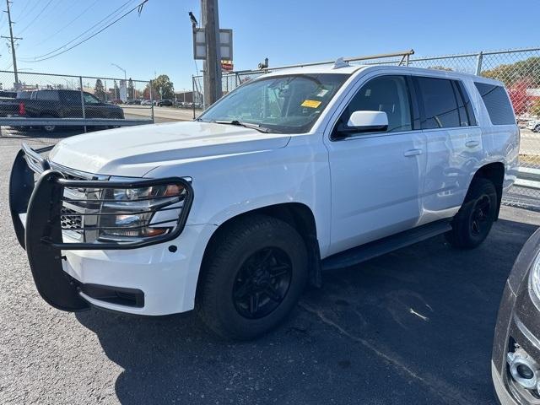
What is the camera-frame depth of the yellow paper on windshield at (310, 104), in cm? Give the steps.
Edge pixels: (302, 102), (321, 104)
Actual span parallel to the image plane ~ 15.8 cm
Apparent span = sqrt((321 - 302)**2 + (104 - 102)**2) = 19 px
Focal length ~ 400 px
Depth = focal length * actual span / apparent span = 400 * 15.8 / 19 = 332.6 cm
